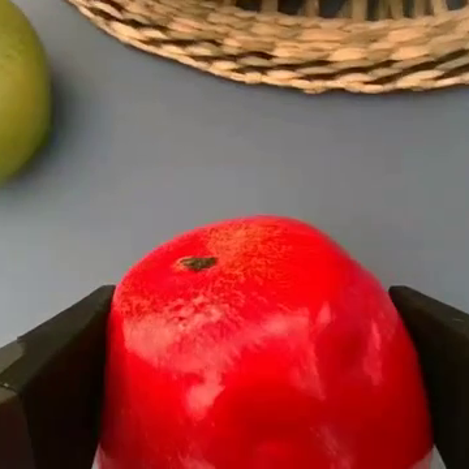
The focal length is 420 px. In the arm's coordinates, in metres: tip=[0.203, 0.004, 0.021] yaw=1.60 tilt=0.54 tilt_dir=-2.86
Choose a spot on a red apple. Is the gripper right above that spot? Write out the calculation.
Red apple: at (269, 340)
Spot straight below the gripper: (257, 311)
Gap right in the image ≈ 0.005 m
Gap up in the image ≈ -0.005 m
Image right, in the arm's axes = (cos(yaw), sin(yaw)) = (cos(1.60), sin(1.60)) = (-0.029, 1.000)
Image up, in the arm's axes = (-sin(yaw), cos(yaw)) = (-1.000, -0.029)
Move = gap right · image right + gap up · image up = 0.005 · (-0.029, 1.000) + (-0.005) · (-1.000, -0.029) = (0.005, 0.005) m
Target = tip + move = (0.203, 0.004) + (0.005, 0.005) = (0.208, 0.009) m
Distance to move = √(0.005² + 0.005²) = 0.007 m
Lined up (within 0.02 m)? 0.007 < 0.02, so yes
